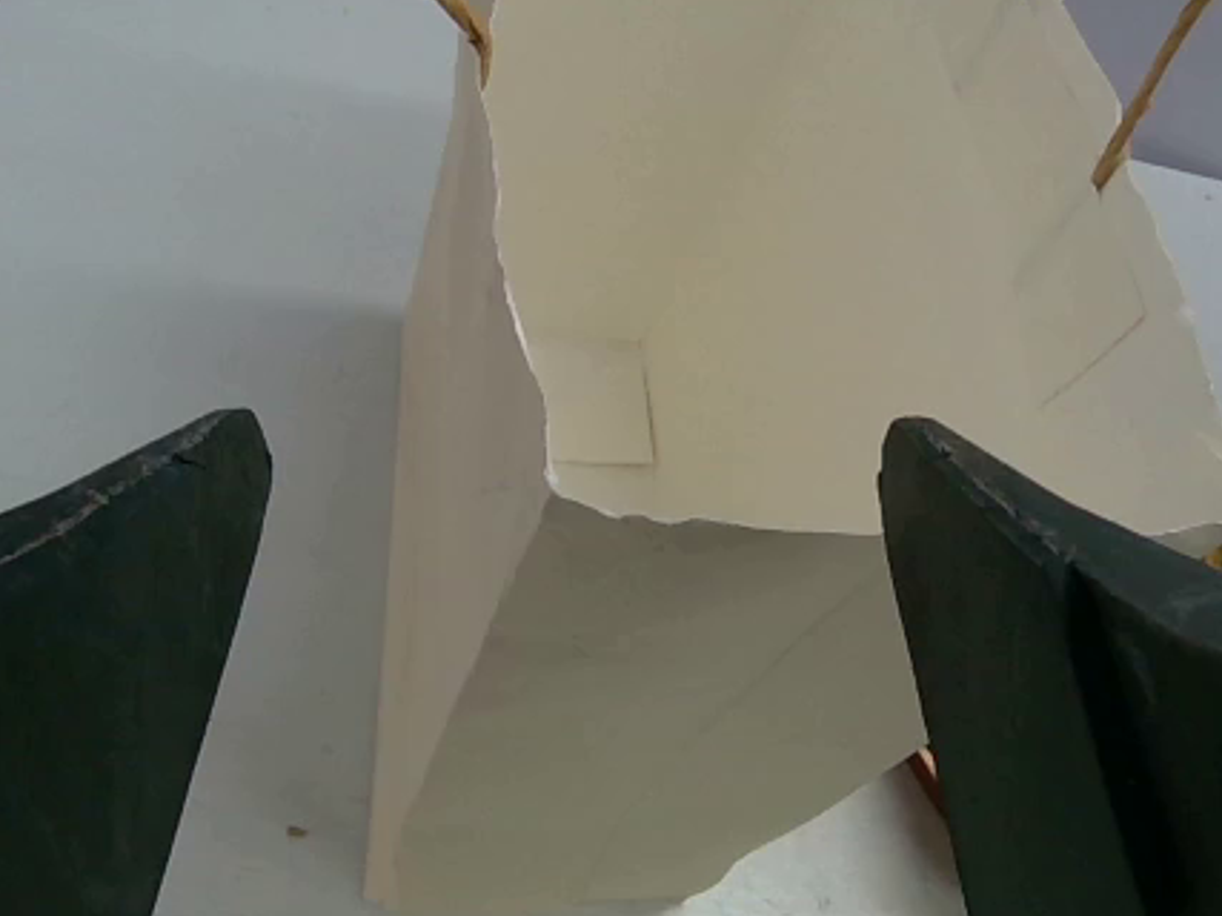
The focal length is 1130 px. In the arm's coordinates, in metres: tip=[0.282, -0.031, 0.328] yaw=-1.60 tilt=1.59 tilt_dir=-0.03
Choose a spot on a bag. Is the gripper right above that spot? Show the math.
Bag: pixel (785, 187)
Going straight down, the gripper lands at: (526, 539)
Error right in the picture: about 0.110 m
Error up in the picture: about 0.223 m
Picture right, in the arm's axes = (cos(yaw), sin(yaw)) = (cos(-1.60), sin(-1.60)) = (-0.029, -1.000)
Picture up, in the arm's axes = (-sin(yaw), cos(yaw)) = (1.000, -0.029)
Move = error right * picture right + error up * picture up = 0.110 * (-0.029, -1.000) + 0.223 * (1.000, -0.029) = (0.220, -0.116) m
Target = tip + move = (0.282, -0.031) + (0.220, -0.116) = (0.502, -0.147) m
Length of the move = sqrt(0.220^2 + (-0.116)^2) = 0.249 m
Lined up (within 0.02 m)? 0.249 >= 0.02, so no
